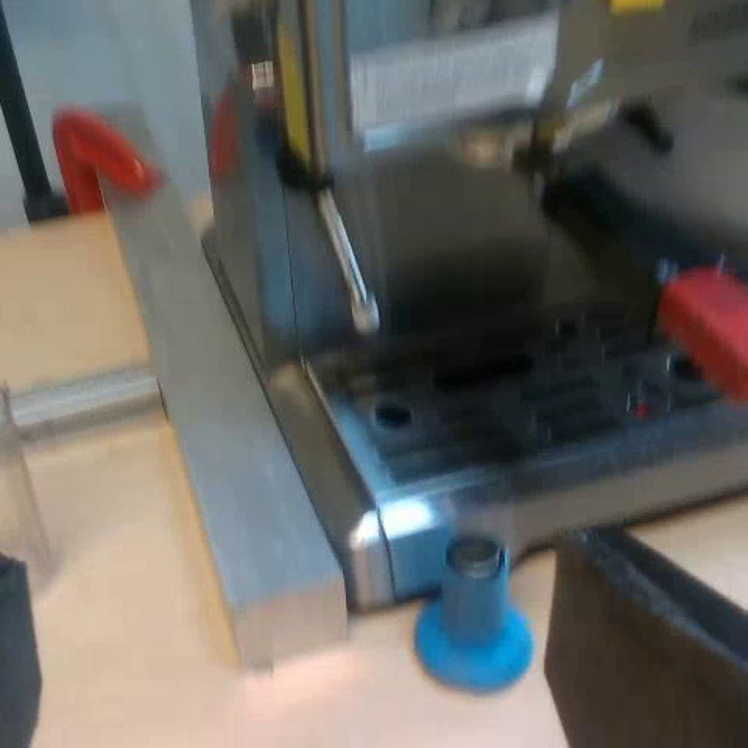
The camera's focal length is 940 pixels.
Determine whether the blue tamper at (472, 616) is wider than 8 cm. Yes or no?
no
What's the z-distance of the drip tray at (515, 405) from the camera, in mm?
455 mm
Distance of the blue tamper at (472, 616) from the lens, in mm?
381 mm
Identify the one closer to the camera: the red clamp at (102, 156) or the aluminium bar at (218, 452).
the aluminium bar
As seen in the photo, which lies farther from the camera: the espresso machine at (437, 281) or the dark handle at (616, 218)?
the espresso machine
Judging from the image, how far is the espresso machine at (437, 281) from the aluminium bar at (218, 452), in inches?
5.7 in
